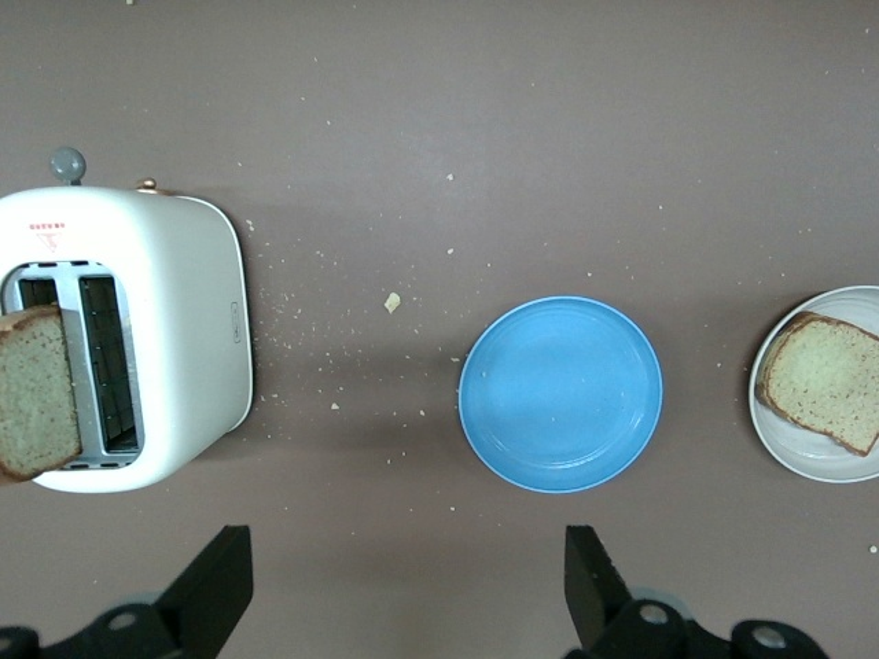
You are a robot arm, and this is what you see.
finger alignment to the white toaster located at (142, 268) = 20cm left, 9cm up
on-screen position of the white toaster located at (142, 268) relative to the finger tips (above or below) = above
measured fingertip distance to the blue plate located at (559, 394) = 39cm
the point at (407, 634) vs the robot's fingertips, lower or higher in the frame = lower
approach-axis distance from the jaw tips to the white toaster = 21cm
